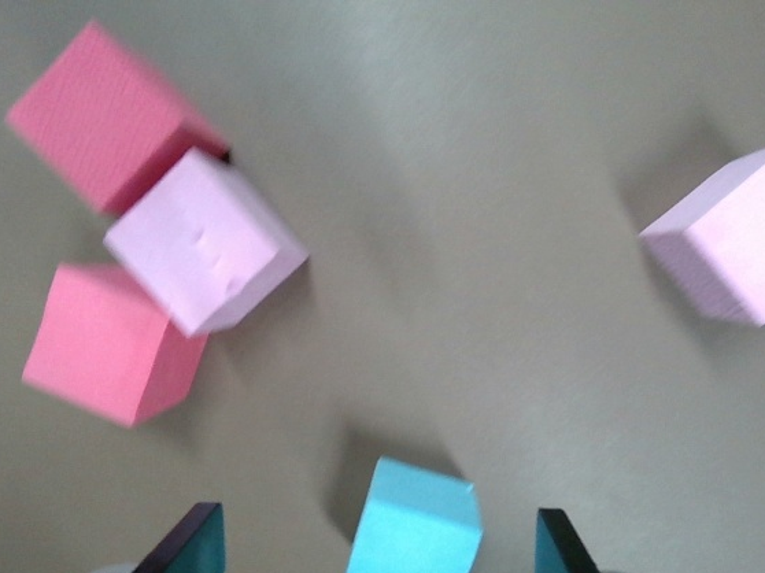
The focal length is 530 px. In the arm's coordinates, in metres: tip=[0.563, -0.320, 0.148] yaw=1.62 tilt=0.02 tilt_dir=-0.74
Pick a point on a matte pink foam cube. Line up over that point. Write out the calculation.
Matte pink foam cube: at (758, 233)
Going straight down, the gripper lands at: (401, 412)
Offset right in the picture ≈ 0.168 m
Offset up in the picture ≈ 0.096 m
Picture right, in the arm's axes = (cos(yaw), sin(yaw)) = (cos(1.62), sin(1.62)) = (-0.049, 0.999)
Picture up, in the arm's axes = (-sin(yaw), cos(yaw)) = (-0.999, -0.049)
Move = offset right × picture right + offset up × picture up = 0.168 × (-0.049, 0.999) + 0.096 × (-0.999, -0.049) = (-0.104, 0.163) m
Target = tip + move = (0.563, -0.320) + (-0.104, 0.163) = (0.459, -0.157) m
Distance to move = √((-0.104)² + 0.163²) = 0.193 m
Lined up already (within 0.02 m)? 0.193 ≥ 0.02, so no
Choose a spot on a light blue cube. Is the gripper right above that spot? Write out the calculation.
Light blue cube: at (420, 527)
Going straight down, the gripper lands at: (401, 412)
Offset right in the picture ≈ 0.011 m
Offset up in the picture ≈ -0.044 m
Picture right, in the arm's axes = (cos(yaw), sin(yaw)) = (cos(1.62), sin(1.62)) = (-0.049, 0.999)
Picture up, in the arm's axes = (-sin(yaw), cos(yaw)) = (-0.999, -0.049)
Move = offset right × picture right + offset up × picture up = 0.011 × (-0.049, 0.999) + (-0.044) × (-0.999, -0.049) = (0.043, 0.013) m
Target = tip + move = (0.563, -0.320) + (0.043, 0.013) = (0.606, -0.307) m
Distance to move = √(0.043² + 0.013²) = 0.045 m
Lined up (within 0.02 m)? 0.045 ≥ 0.02, so no
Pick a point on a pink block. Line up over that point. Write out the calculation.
Pink block: at (103, 117)
Going straight down, the gripper lands at: (401, 412)
Offset right in the picture ≈ -0.130 m
Offset up in the picture ≈ 0.157 m
Picture right, in the arm's axes = (cos(yaw), sin(yaw)) = (cos(1.62), sin(1.62)) = (-0.049, 0.999)
Picture up, in the arm's axes = (-sin(yaw), cos(yaw)) = (-0.999, -0.049)
Move = offset right × picture right + offset up × picture up = -0.130 × (-0.049, 0.999) + 0.157 × (-0.999, -0.049) = (-0.150, -0.138) m
Target = tip + move = (0.563, -0.320) + (-0.150, -0.138) = (0.413, -0.458) m
Distance to move = √((-0.150)² + (-0.138)²) = 0.204 m
Lined up already (within 0.02 m)? 0.204 ≥ 0.02, so no
